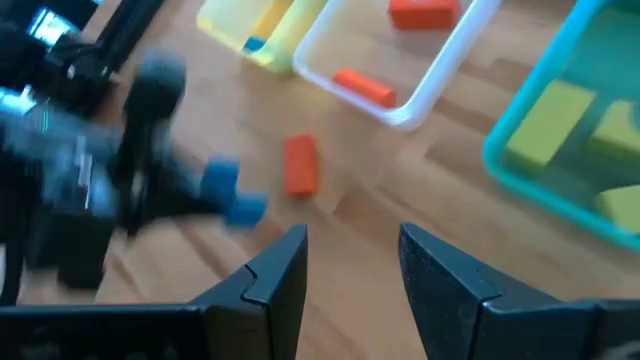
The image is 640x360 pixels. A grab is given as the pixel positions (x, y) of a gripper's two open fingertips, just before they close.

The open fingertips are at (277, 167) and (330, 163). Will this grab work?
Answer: Yes

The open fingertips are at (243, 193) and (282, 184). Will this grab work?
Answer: No

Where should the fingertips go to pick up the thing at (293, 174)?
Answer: [[282, 171], [325, 162]]

